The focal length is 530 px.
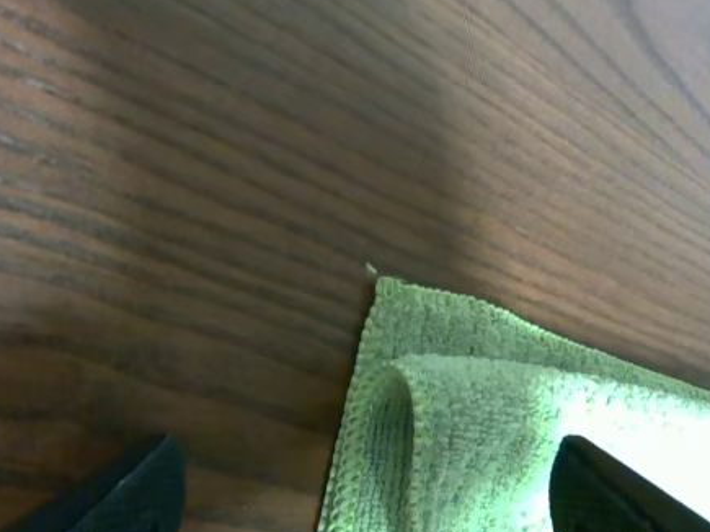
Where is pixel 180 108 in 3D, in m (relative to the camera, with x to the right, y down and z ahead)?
(-0.034, -0.031, 0.106)

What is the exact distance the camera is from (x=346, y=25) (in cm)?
12.7

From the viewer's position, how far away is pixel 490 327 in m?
0.143

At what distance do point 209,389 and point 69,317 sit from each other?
0.094 ft

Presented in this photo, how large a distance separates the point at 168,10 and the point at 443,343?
97 mm

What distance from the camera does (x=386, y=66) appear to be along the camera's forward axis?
0.132m

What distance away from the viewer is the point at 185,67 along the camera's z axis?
107 mm

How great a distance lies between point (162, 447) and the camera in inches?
3.19

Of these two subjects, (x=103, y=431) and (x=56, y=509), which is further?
(x=103, y=431)

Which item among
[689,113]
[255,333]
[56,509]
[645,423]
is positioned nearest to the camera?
[56,509]

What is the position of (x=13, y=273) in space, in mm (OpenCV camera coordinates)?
(-57, 1, 89)

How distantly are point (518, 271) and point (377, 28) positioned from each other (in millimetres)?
76

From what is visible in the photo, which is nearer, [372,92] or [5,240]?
[5,240]

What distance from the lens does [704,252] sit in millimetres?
206

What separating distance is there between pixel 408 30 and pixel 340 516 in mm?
119

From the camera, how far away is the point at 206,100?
108mm

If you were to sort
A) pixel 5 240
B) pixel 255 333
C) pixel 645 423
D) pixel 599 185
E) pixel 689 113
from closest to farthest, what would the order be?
pixel 5 240 → pixel 255 333 → pixel 645 423 → pixel 599 185 → pixel 689 113

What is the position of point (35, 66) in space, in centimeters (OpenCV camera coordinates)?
(-5.6, -3.5, 9.3)

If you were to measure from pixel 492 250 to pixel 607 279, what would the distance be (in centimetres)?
5.3

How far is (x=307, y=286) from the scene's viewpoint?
11.7 cm

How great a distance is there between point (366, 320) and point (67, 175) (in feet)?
0.222

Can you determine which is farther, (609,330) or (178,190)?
(609,330)

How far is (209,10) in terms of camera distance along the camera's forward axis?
0.110 metres
